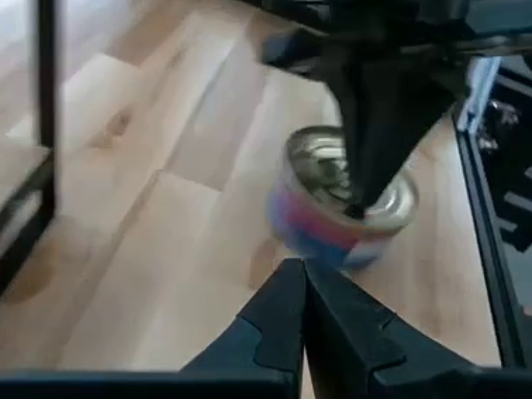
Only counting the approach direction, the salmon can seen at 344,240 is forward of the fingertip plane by 12.8 cm.
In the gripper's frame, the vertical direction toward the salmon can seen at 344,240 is down.
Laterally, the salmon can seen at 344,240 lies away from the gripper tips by 3.2 cm to the right.
